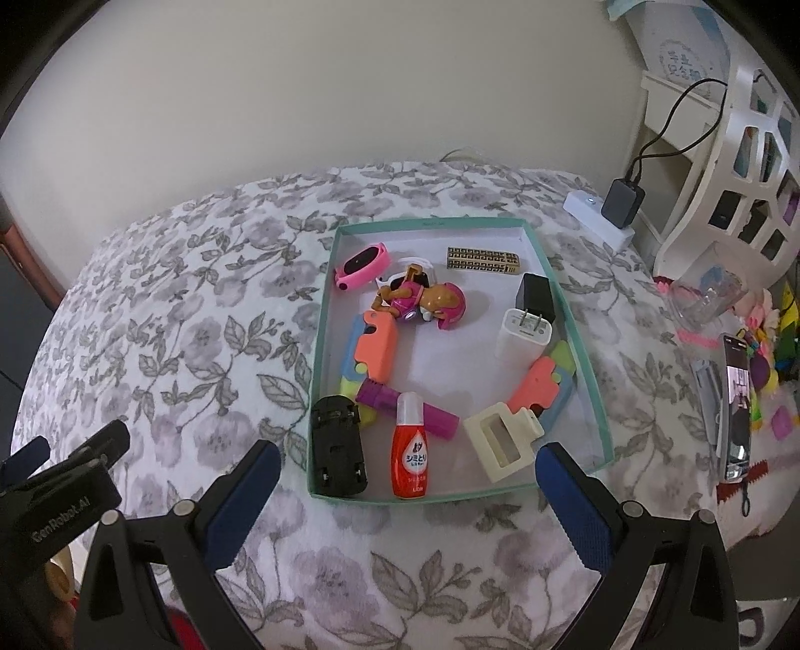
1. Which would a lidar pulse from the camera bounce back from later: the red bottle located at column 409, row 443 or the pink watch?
the pink watch
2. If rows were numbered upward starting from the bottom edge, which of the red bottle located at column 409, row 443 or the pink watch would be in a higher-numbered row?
the pink watch
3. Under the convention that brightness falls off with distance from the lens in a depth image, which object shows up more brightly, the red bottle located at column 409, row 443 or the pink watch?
the red bottle
